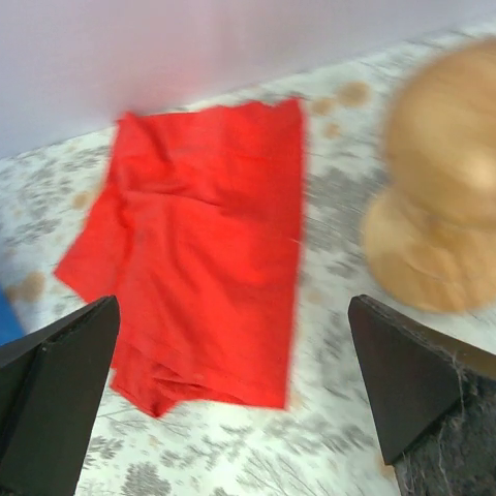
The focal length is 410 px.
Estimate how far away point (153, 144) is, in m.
0.543
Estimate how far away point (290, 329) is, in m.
0.435
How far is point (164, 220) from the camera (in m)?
0.478
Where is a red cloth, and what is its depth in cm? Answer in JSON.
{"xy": [189, 237], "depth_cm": 47.2}
